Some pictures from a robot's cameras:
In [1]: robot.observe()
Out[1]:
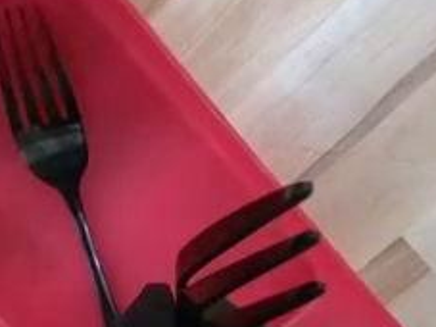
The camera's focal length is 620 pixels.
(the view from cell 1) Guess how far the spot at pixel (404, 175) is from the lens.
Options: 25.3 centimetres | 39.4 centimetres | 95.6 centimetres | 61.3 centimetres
25.3 centimetres
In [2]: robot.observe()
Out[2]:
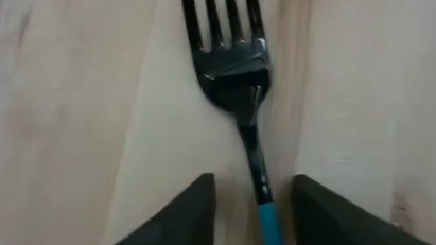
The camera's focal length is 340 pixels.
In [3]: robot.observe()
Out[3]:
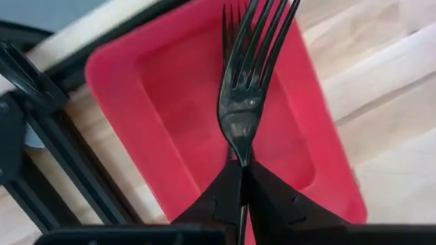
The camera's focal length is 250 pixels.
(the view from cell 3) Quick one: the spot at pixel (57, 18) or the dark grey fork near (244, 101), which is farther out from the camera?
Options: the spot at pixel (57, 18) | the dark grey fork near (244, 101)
the spot at pixel (57, 18)
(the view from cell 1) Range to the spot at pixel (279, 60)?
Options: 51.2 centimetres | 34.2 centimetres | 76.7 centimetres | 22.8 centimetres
22.8 centimetres
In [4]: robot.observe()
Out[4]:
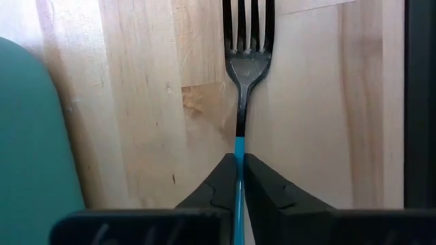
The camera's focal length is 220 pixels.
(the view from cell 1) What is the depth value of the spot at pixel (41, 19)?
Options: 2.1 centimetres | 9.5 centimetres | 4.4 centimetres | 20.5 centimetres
20.5 centimetres
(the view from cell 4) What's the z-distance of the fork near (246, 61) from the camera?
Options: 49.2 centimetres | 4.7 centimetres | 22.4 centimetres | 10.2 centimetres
10.2 centimetres
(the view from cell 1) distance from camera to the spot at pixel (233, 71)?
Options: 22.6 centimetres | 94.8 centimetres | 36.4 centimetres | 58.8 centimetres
22.6 centimetres
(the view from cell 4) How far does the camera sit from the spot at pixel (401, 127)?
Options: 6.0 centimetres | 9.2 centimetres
9.2 centimetres
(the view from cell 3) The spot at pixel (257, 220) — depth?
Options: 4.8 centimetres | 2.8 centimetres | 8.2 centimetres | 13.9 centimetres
8.2 centimetres
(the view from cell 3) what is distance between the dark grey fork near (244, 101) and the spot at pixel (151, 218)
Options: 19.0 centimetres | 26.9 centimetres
19.0 centimetres
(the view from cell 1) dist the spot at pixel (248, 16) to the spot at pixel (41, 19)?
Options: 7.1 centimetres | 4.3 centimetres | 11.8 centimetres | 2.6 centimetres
7.1 centimetres
